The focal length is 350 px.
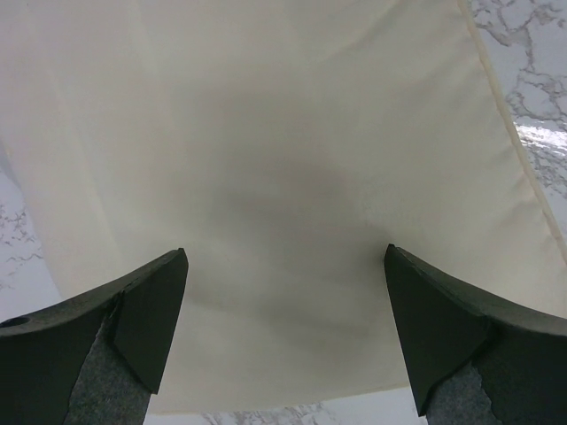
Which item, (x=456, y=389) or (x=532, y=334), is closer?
(x=532, y=334)

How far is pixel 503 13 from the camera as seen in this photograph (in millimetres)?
196

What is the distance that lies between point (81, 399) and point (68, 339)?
0.64 inches

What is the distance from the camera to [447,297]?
0.301ft

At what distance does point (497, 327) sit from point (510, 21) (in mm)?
201

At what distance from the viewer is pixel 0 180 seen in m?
0.34

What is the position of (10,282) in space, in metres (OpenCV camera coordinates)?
(-0.288, 0.071, 0.355)

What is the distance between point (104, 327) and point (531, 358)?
91mm

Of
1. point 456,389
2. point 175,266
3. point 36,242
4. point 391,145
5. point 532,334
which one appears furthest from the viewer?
point 36,242

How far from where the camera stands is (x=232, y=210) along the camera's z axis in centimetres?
20.0

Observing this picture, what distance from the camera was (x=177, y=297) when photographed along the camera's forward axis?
0.14m

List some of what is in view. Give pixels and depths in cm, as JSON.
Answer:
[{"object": "pillow", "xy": [283, 177], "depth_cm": 19.2}]

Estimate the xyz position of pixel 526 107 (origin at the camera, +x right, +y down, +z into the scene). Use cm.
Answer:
(13.7, -6.1, 19.7)

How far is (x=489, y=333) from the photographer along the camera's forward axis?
0.07 metres

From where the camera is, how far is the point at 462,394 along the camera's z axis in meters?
0.09

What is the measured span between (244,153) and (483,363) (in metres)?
0.15

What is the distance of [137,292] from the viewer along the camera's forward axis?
4.02 inches

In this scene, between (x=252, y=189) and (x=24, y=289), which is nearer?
(x=252, y=189)
